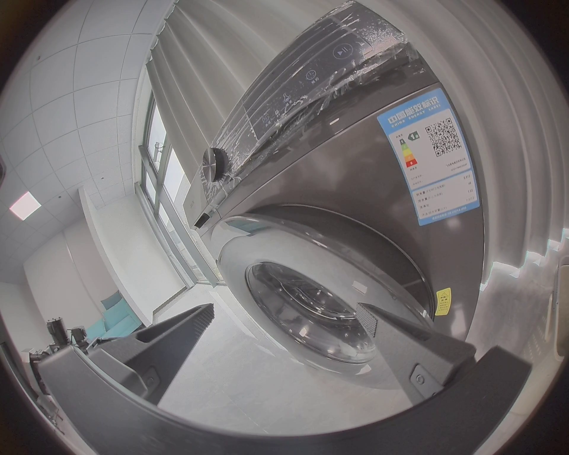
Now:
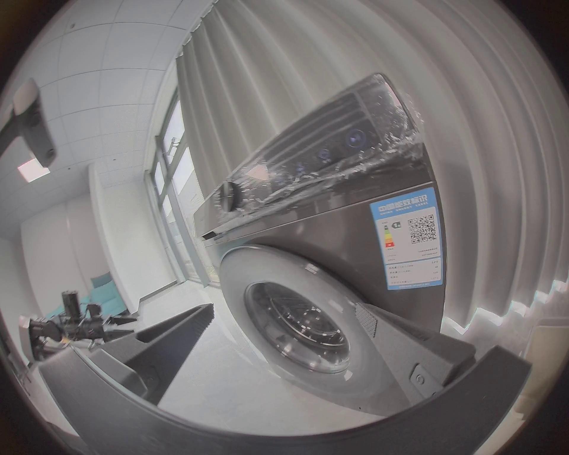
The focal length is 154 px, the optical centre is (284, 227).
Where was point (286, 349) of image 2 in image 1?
[302, 334]
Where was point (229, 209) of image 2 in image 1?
[214, 177]
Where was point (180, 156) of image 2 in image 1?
[166, 160]
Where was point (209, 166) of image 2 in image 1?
[196, 160]
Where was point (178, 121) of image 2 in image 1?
[159, 125]
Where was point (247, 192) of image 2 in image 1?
[232, 151]
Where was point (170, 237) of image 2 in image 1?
[171, 244]
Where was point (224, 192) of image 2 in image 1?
[207, 159]
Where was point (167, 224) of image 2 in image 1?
[167, 232]
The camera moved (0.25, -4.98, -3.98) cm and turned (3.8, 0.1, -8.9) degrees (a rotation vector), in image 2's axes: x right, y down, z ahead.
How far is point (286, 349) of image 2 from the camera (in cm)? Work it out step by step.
Same point in image 1: (302, 334)
Lens distortion: too large to triangulate
Depth by eye: about 40.2 cm
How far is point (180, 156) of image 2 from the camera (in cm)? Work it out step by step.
Same point in image 1: (166, 160)
Lens distortion: too large to triangulate
Depth by eye: about 181.2 cm
